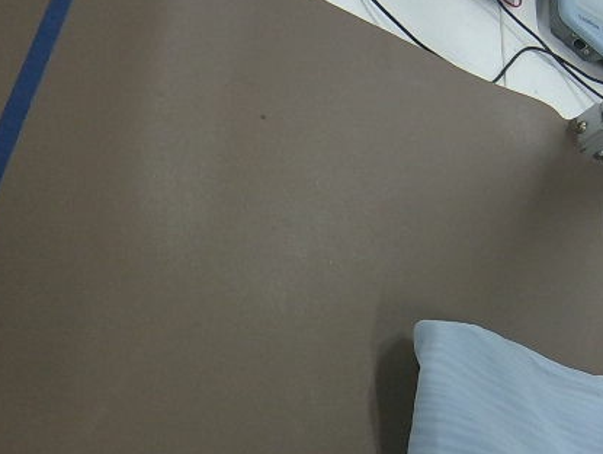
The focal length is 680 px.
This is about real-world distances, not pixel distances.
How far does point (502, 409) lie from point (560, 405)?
0.206 ft

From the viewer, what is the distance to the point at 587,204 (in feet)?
1.625

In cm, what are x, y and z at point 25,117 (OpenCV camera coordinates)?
(-12.9, -5.1, 31.5)

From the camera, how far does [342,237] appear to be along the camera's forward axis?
37.4 cm

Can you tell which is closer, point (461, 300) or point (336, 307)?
point (336, 307)

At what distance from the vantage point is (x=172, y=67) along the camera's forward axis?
37.0cm

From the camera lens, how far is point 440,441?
313mm

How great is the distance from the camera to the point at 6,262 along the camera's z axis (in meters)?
0.281

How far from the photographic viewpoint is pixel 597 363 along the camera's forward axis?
42.7cm

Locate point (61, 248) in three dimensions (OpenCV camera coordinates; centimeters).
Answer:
(-10.5, 0.9, 29.5)

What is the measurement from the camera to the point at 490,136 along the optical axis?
1.564ft

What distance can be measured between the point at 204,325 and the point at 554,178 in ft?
0.979

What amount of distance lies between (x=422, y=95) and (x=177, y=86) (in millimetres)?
176

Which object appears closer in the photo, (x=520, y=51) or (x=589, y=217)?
(x=589, y=217)

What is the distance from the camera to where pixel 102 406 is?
272 mm

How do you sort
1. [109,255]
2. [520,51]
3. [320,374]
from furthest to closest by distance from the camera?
[520,51]
[320,374]
[109,255]

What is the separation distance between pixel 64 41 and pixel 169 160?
0.080 metres

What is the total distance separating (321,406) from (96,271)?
4.83 inches

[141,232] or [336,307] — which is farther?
[336,307]

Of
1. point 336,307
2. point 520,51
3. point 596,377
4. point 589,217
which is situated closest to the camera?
point 336,307

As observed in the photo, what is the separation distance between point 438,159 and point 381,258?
9.6 cm

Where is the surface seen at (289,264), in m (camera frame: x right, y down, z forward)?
(-0.006, 0.019, 0.349)

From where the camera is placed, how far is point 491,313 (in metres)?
0.402
